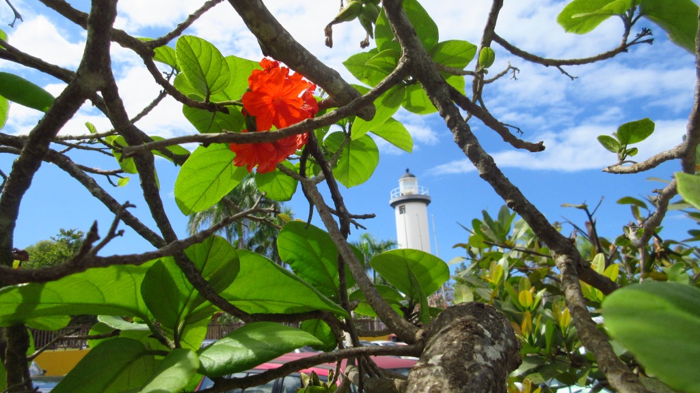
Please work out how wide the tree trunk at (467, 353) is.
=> Approximately 13.1 centimetres.
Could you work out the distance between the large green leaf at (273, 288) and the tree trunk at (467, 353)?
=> Approximately 23.8 centimetres.
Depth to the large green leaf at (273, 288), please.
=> Approximately 65.0 centimetres.
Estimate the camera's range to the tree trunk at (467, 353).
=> Approximately 56.0 centimetres.
